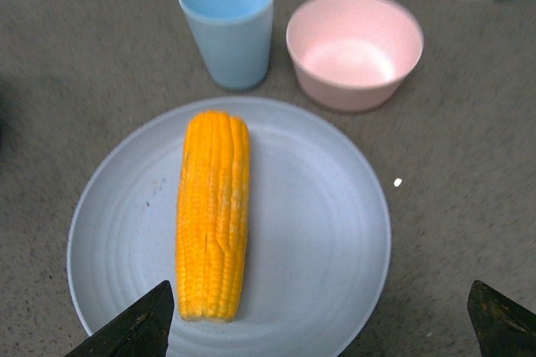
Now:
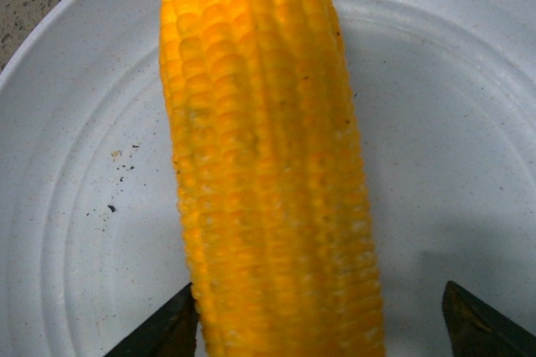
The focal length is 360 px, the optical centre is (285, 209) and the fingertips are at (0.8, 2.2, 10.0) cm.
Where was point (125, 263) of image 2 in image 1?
[148, 227]
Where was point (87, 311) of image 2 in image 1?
[125, 247]
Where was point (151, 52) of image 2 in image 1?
[178, 144]
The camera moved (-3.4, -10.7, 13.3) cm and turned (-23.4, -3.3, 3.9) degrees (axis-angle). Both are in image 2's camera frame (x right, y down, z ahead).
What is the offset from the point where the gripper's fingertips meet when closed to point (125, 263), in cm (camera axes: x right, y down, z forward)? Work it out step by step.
In image 1: (148, 227)
Lens distortion: small
Corrected for the turn = (148, 227) rotated by (23.4, 3.3, -3.9) degrees = (160, 85)
Disparity in y = 85 - 263 = -178 px
Pixels from centre = 85 - 209 = -124 px
Depth = (focal length × move down - pixels from centre × move ahead) / disparity = (360 × (-10.7) - (-124) × 13.3) / (-178) = (-3852 - (-1649.2)) / (-178) = -2202.8 / (-178) = 12.4 cm
Right of the camera = (x - centre x) × depth / focal length = (125 - 285) × 12.4 / 360 = -5.5 cm
Down from the camera = (y - centre y) × depth / focal length = (263 - 209) × 12.4 / 360 = 1.9 cm
From the fingertips = (right, down, depth) - fingertips = (-5.5, 1.9, 12.4) - (0.8, 2.2, 10.0) = (-6.3, -0.3, 2.4) cm
Between the fingers? no
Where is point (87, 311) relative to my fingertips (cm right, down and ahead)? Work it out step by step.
In image 1: (125, 247)
Lens distortion: small
Corrected for the turn = (125, 247) rotated by (23.4, 3.3, -3.9) degrees = (142, 108)
Disparity in y = 108 - 311 = -203 px
Pixels from centre = 108 - 209 = -101 px
Depth = (focal length × move down - pixels from centre × move ahead) / disparity = (360 × (-10.7) - (-101) × 13.3) / (-203) = (-3852 - (-1343.3)) / (-203) = -2508.7 / (-203) = 12.4 cm
Right of the camera = (x - centre x) × depth / focal length = (87 - 285) × 12.4 / 360 = -6.8 cm
Down from the camera = (y - centre y) × depth / focal length = (311 - 209) × 12.4 / 360 = 3.5 cm
From the fingertips = (right, down, depth) - fingertips = (-6.8, 3.5, 12.4) - (0.8, 2.2, 10.0) = (-7.6, 1.3, 2.4) cm
Between the fingers? no
